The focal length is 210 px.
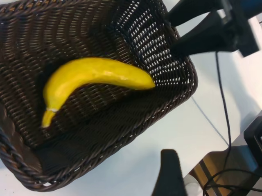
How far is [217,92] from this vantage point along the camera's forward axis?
19.82 inches

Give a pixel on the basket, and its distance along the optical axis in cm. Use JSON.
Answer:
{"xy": [180, 94], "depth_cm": 32.5}

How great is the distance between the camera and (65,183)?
0.219 m

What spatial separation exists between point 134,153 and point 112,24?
232mm

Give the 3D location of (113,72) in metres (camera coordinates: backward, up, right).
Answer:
(-0.323, 0.032, -0.031)

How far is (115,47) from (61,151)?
0.669 ft

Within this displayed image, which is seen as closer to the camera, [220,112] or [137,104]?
[137,104]

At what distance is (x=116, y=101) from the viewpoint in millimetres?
370

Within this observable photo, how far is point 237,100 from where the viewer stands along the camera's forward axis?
53.5 cm

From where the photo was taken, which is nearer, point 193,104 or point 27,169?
point 27,169

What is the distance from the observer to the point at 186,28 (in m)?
0.476

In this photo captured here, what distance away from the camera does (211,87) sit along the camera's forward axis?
0.495 metres

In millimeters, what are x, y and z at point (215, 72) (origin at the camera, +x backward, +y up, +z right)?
(-510, 50, 194)

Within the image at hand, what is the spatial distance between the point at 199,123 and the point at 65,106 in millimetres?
276

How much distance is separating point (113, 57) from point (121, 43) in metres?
0.033

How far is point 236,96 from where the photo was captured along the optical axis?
1.762 ft

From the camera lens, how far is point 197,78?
34.1 cm

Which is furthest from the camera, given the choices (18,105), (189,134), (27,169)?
(189,134)
